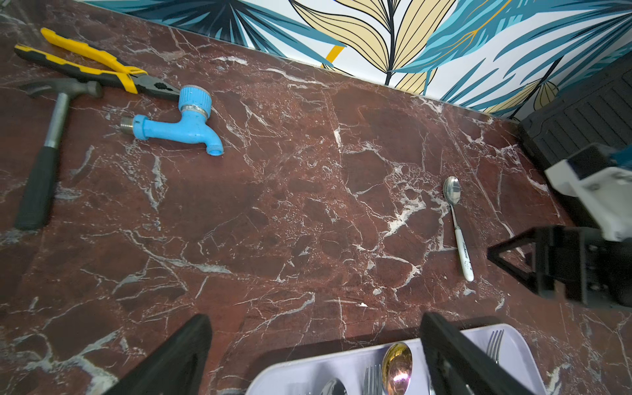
> How far forward must the end effector still travel before its fingertips draw level with the hammer at [71, 85]? Give it in millimeters.
~224 millimeters.
> How far forward must the end effector still travel before its fingertips draw level with the blue plastic tap at [192, 130]? Give it in millimeters.
~216 millimeters.
> Which way, and how far, should the hand shift sideways to be centered on the blue plastic tap at [192, 130]? Give it in millimeters.
152 millimeters to the left.
> vertical offset of the blue plastic tap at [192, 130] from the tool axis in the gripper's frame? Give it in millimeters.
33 millimeters up.
> the move, not forward, that aims the claw at the hammer at [71, 85]? Give it in millimeters.
286 millimeters to the left, then 80 millimeters up.
